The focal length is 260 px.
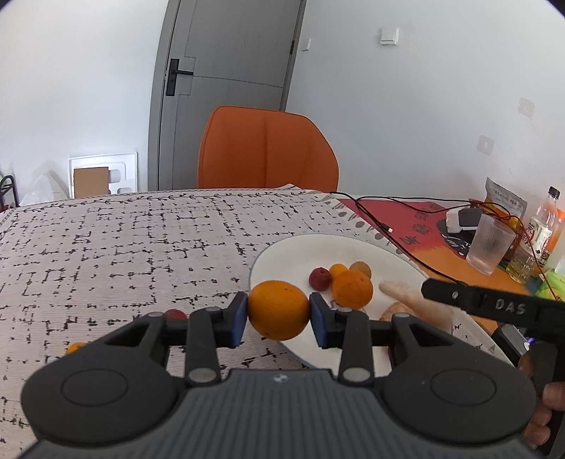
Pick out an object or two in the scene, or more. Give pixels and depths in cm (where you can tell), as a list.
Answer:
- red berry (320, 279): 27.0 cm
- small orange fruit (75, 348)
- brownish fruit (361, 269)
- patterned cloth (124, 254): 26.6 cm
- snack bag (505, 201): 49.9 cm
- red fruit (176, 314)

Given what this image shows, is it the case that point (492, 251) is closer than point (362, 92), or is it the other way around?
point (492, 251)

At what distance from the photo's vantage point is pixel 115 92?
113.2 centimetres

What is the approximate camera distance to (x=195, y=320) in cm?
8.9

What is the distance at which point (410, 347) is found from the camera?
6.8 centimetres

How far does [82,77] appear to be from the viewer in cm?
97.1

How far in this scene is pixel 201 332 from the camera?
0.081 meters

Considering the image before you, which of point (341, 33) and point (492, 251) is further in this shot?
point (341, 33)

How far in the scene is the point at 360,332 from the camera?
8.3 cm

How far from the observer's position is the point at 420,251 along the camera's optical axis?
0.431 m

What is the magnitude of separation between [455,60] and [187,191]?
95.3 centimetres

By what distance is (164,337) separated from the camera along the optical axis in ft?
0.276

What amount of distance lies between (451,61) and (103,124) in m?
1.742

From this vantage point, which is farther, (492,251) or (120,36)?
(120,36)

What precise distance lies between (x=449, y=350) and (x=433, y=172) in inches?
36.46

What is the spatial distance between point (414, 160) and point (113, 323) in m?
1.008

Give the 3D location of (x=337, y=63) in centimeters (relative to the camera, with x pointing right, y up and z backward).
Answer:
(30.0, 90.5, -114.4)

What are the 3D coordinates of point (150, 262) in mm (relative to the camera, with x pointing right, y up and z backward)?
(-145, -29, -268)
